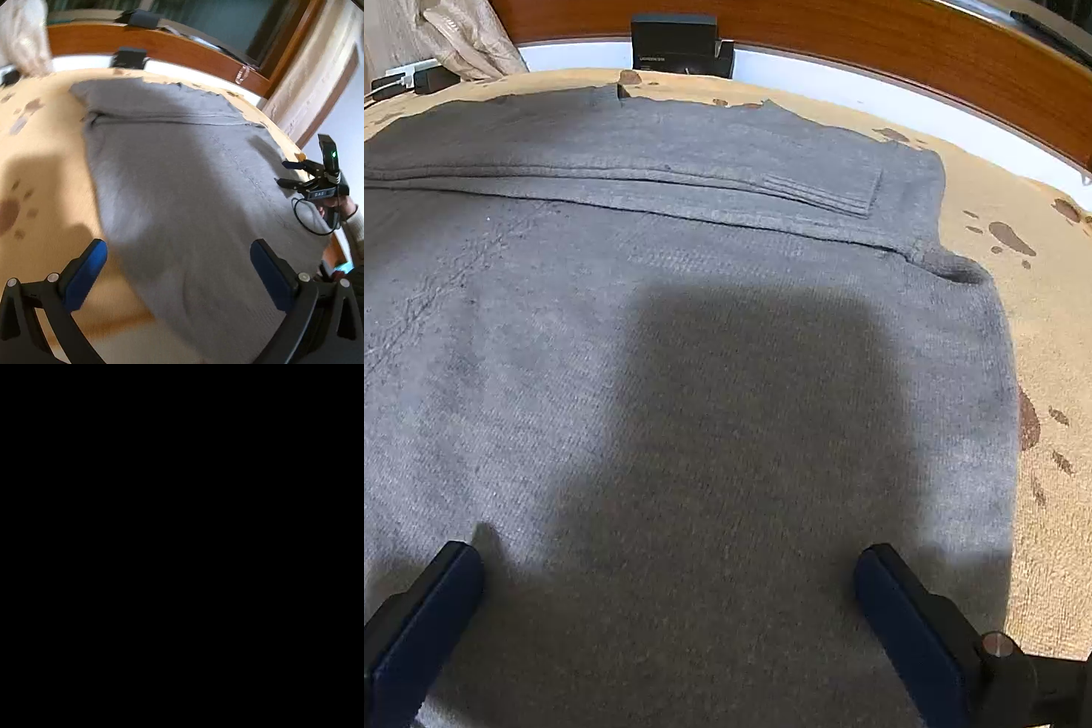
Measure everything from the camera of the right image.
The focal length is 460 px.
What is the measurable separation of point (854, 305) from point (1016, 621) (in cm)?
13.3

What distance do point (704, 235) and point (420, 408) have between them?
14.2 centimetres

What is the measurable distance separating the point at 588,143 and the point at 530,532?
9.48 inches

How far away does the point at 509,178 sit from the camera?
0.235 m

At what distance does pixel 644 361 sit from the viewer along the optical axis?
0.496ft

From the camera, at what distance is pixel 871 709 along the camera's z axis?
0.084 m

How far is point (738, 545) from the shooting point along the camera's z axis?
0.112 m

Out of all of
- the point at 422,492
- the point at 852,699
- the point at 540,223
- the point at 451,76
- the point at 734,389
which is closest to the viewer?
the point at 852,699

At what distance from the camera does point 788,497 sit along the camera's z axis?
0.402 feet

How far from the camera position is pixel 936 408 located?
0.489 ft

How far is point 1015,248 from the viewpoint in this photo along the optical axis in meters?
0.266

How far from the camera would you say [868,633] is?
0.098 m

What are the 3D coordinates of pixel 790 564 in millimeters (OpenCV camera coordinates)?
(17, 51, 109)

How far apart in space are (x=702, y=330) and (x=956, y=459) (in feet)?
0.323

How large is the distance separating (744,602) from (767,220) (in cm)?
17.0

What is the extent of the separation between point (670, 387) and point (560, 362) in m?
0.039

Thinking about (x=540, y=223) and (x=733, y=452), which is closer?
(x=733, y=452)

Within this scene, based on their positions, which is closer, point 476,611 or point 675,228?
point 476,611

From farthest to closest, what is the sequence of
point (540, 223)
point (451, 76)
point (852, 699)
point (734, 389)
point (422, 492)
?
point (451, 76)
point (540, 223)
point (734, 389)
point (422, 492)
point (852, 699)

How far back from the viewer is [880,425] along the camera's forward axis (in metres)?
0.142

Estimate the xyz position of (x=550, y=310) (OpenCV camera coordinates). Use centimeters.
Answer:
(-6.7, -2.2, 16.5)

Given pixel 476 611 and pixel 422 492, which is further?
pixel 422 492

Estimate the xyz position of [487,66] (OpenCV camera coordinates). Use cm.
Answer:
(-32.2, -44.7, 49.0)
